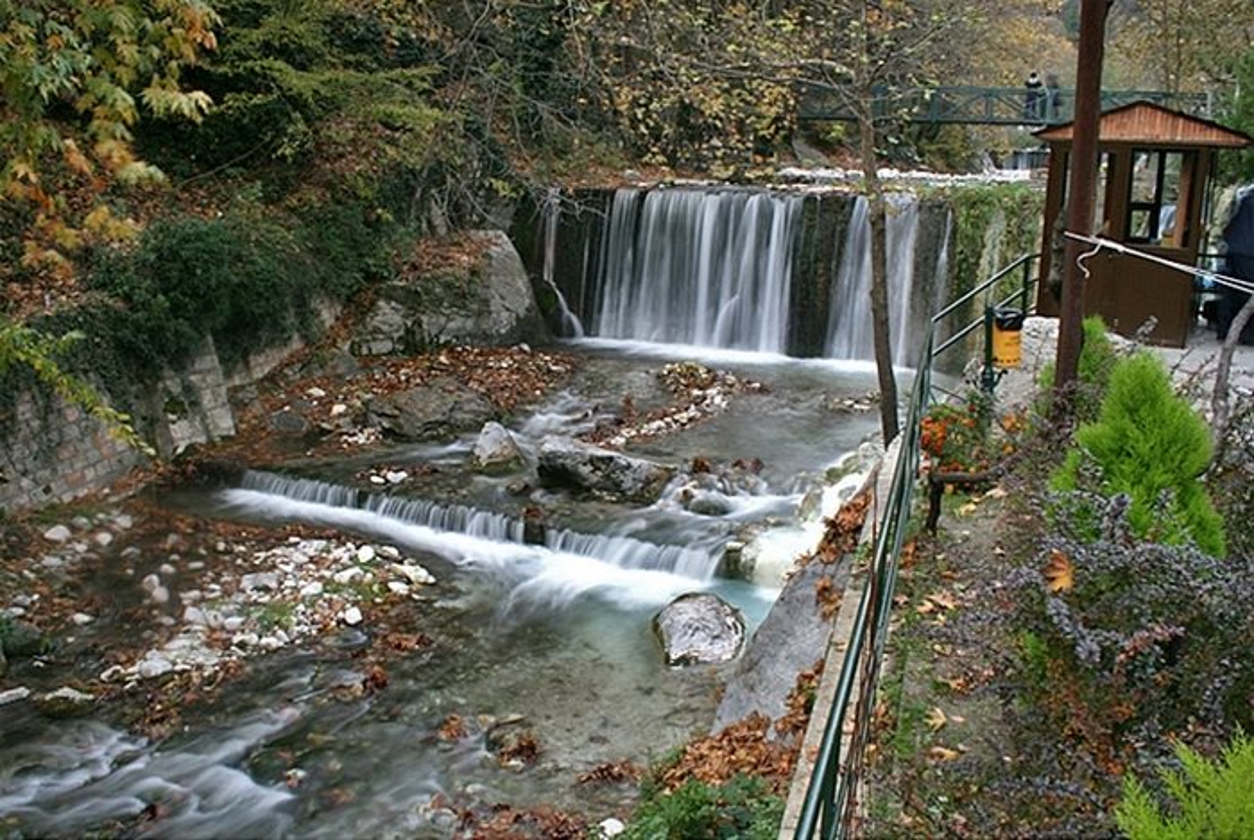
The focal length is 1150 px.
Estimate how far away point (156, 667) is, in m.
9.312
